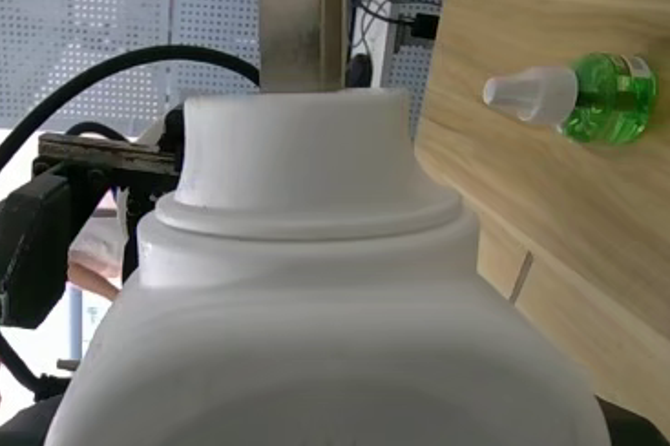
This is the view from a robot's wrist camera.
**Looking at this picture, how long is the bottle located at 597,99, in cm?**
7.7 cm.

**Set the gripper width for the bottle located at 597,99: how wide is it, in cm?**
3.5 cm.

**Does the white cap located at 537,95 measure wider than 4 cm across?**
Nope.

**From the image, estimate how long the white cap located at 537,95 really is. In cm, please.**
4.4 cm.

